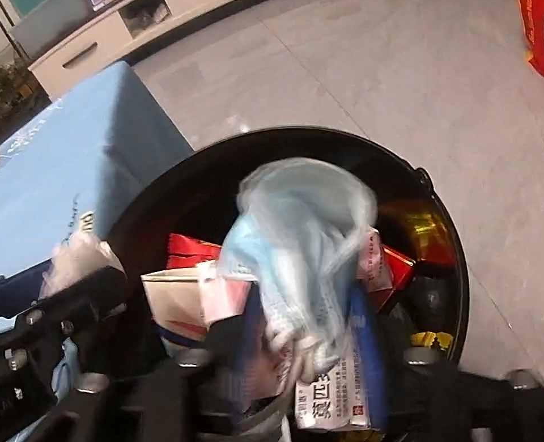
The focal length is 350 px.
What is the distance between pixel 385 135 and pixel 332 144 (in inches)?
24.99

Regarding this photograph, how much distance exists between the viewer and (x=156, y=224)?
0.247m

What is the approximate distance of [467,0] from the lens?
3.542ft

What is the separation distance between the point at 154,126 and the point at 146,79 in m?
1.213

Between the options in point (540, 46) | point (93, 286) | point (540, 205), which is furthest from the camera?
point (540, 46)

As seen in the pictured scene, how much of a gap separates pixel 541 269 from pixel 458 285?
52.3 centimetres

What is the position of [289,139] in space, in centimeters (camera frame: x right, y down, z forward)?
(1.1, -5.4, 22.8)

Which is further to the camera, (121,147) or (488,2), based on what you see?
(488,2)

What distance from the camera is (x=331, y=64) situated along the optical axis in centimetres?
104.3

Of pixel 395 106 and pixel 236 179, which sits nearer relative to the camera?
pixel 236 179

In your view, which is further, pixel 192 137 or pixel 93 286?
pixel 192 137

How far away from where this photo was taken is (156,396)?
6.8cm

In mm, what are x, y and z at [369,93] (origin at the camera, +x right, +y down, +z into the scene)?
(267, -356, 898)

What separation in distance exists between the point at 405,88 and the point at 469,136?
0.837 feet

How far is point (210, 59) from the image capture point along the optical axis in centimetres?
136.8

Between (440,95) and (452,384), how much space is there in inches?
36.02

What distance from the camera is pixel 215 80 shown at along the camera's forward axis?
4.052ft

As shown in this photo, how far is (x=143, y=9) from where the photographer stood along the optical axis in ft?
4.933

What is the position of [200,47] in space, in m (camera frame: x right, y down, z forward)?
(-0.359, -0.813, 1.494)

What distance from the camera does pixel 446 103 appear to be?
77.8cm

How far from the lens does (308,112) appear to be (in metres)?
0.931

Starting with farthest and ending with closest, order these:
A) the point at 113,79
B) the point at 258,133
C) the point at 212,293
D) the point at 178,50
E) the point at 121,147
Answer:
the point at 178,50 → the point at 113,79 → the point at 121,147 → the point at 258,133 → the point at 212,293

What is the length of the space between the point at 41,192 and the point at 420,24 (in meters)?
1.272
